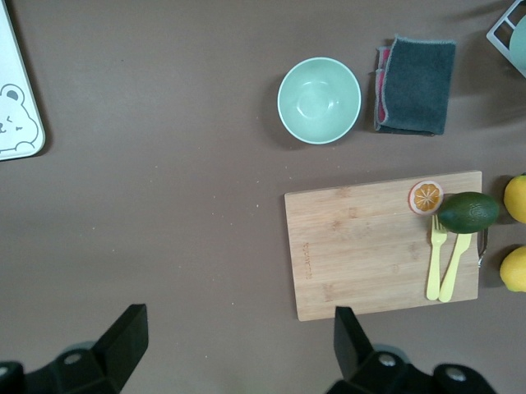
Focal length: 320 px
- To pick up the orange slice at [426, 196], how wide is it across?
[A] 6 cm
[B] 2 cm
[C] 3 cm
[D] 10 cm
- [A]
- how wide is the green bowl at [318, 94], more than 6 cm?
[A] Yes
[B] No
- [A]
- the depth at the cutting board at [360, 245]?
[A] 38 cm
[B] 54 cm
[C] 77 cm
- [B]
- From where this photo was taken, how far away is the green bowl at [318, 94]?
[A] 49 cm
[B] 69 cm
- [A]
